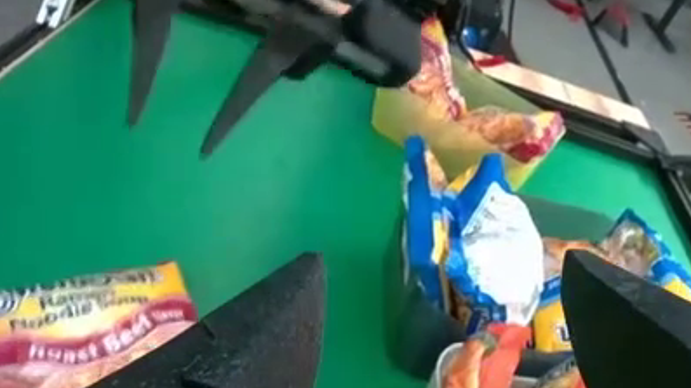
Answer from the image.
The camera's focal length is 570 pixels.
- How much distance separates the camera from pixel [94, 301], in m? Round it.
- ~0.33 metres
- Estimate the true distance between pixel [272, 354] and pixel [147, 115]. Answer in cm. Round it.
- ~48 centimetres
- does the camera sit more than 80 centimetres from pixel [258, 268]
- no
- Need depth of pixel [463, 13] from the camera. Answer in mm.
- ~640 millimetres
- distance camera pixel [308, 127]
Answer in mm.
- ~577 millimetres
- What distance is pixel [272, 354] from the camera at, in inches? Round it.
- ~3 inches
